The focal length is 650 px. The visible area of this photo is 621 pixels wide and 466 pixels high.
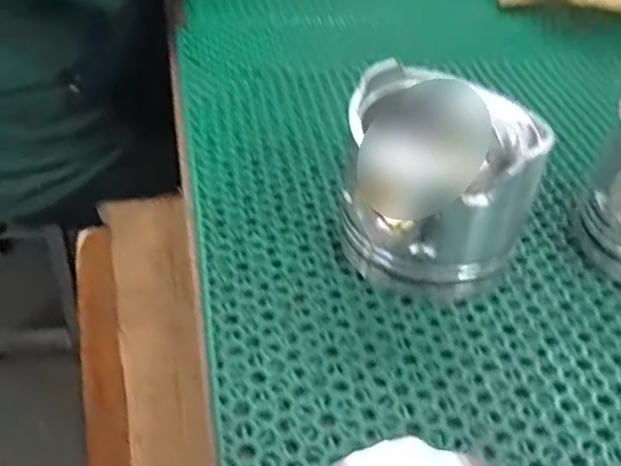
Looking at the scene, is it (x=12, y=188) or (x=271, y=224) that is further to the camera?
(x=12, y=188)

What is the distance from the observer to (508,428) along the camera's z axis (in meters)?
0.33

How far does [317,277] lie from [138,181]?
1.717 ft

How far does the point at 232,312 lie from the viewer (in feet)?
1.24

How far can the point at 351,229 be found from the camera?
16.53 inches

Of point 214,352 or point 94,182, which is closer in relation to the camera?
point 214,352

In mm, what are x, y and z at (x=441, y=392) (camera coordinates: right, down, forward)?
(69, 84, 344)

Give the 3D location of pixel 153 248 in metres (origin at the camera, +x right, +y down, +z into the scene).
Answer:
(-0.193, 0.019, 0.805)

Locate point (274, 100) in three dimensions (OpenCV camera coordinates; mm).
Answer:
(-30, -110, 546)

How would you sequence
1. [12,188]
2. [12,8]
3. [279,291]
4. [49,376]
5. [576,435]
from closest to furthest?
[576,435] < [279,291] < [12,8] < [12,188] < [49,376]

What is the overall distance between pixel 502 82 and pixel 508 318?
30.6 centimetres

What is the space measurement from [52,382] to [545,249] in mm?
940

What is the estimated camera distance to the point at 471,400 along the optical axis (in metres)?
0.34

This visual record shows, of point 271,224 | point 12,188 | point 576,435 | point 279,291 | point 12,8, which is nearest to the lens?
point 576,435

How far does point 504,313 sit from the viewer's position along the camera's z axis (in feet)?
1.26

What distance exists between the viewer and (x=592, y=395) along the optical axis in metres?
0.34

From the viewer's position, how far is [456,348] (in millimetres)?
365

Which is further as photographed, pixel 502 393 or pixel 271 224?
pixel 271 224

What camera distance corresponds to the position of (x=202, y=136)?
496 mm

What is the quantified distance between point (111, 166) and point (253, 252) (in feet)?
1.58

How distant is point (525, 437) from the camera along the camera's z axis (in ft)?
1.06

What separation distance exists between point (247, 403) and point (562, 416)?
6.32 inches

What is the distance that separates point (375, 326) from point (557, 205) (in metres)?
0.18
